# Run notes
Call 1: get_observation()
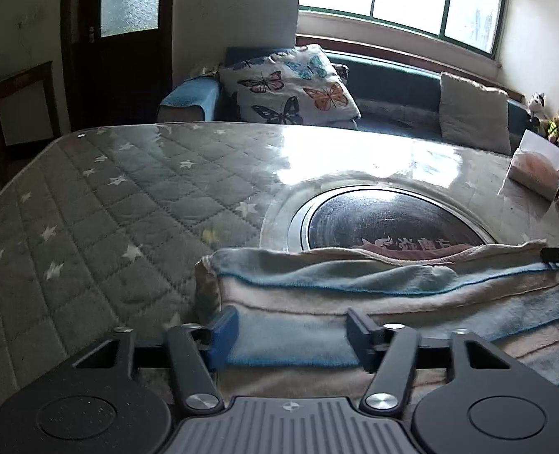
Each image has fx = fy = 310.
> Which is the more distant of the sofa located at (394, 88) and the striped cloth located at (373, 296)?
the sofa
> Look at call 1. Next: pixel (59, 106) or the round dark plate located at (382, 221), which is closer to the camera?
the round dark plate located at (382, 221)
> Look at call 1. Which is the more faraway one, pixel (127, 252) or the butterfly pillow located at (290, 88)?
the butterfly pillow located at (290, 88)
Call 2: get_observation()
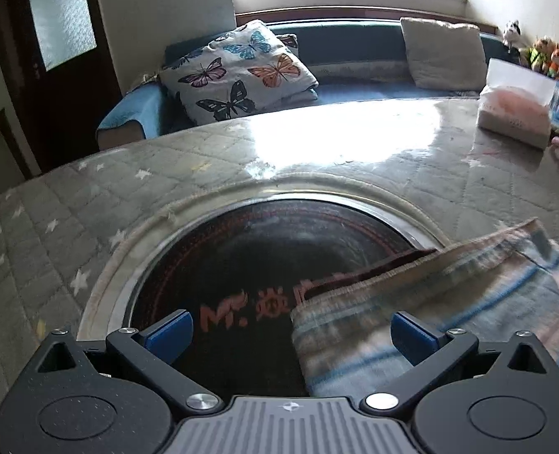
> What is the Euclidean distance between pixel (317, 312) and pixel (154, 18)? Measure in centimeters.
around 186 centimetres
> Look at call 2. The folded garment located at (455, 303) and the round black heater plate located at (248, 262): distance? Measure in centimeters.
around 15 centimetres
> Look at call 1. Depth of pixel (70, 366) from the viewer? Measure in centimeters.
around 6 centimetres
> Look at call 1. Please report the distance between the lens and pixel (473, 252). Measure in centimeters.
around 27 centimetres
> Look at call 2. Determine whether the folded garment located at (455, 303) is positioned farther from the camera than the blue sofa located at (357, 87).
nope
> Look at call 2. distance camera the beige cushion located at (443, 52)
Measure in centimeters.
around 141 centimetres
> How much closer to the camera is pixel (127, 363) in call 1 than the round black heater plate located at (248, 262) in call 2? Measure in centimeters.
16 centimetres
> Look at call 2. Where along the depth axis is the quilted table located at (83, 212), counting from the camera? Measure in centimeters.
around 31 centimetres
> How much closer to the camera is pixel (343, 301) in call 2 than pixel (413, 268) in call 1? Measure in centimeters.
9 centimetres
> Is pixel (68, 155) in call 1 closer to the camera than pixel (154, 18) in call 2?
yep
